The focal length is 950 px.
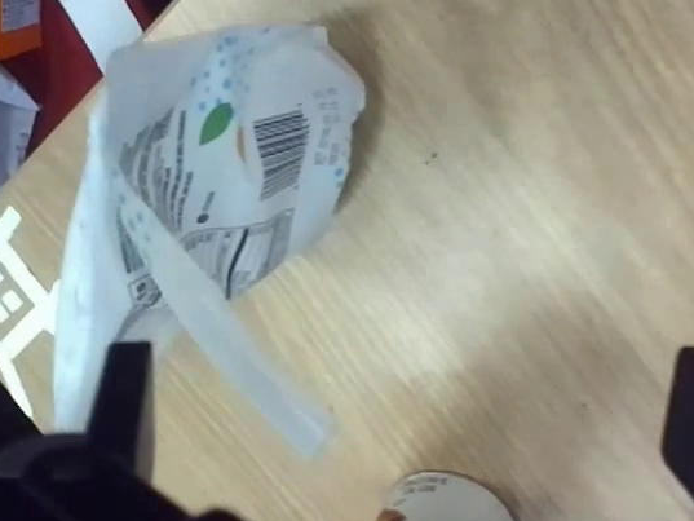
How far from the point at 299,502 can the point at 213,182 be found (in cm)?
27.3

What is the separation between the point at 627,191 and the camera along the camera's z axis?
0.380 m

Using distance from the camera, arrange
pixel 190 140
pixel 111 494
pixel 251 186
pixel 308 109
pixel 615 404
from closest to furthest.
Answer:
pixel 111 494 < pixel 190 140 < pixel 251 186 < pixel 308 109 < pixel 615 404

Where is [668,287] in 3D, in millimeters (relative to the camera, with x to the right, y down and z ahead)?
(125, 11, 390)

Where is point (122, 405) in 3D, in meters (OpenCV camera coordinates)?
(-0.032, 0.020, 0.131)

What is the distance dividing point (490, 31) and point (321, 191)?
0.091 m

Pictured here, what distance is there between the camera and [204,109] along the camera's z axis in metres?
0.272

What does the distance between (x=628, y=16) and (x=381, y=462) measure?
0.785 ft

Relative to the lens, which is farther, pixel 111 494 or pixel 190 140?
pixel 190 140

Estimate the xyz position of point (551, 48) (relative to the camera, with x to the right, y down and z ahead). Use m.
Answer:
(0.076, -0.080, 0.369)

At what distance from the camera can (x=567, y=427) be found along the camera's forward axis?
1.413 ft

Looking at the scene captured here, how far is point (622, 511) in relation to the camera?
43.7 cm

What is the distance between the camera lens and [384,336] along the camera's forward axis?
44.6 cm

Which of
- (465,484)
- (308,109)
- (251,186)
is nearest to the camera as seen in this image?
(251,186)

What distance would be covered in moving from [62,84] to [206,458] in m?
0.310

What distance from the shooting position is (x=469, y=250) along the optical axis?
1.356 ft

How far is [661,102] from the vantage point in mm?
364

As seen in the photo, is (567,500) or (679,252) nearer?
(679,252)

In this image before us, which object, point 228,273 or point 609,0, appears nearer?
point 228,273

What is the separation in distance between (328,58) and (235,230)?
0.280ft

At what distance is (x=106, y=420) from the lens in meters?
0.126

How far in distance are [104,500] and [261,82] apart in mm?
214

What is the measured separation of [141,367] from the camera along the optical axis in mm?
142
